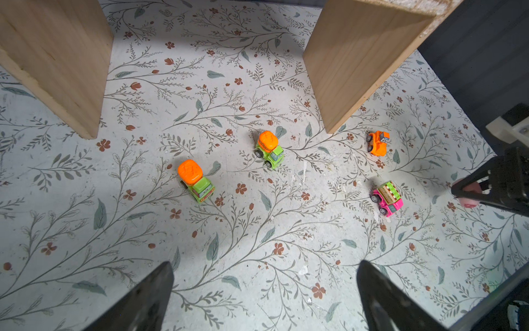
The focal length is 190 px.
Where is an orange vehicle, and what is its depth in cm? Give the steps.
Location: (377, 139)
Edges: (373, 154), (380, 131)
Apparent size = sqrt((380 - 373)**2 + (154 - 131)**2) = 24 px
Physical size ~ 4.5 cm
Distance from the camera = focal length * physical size / apparent size = 190 * 4.5 / 24 = 35.6 cm
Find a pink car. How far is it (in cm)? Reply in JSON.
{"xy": [386, 195], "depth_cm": 30.5}
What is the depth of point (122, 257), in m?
0.216
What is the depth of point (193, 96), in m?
0.321
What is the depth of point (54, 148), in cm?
24.0
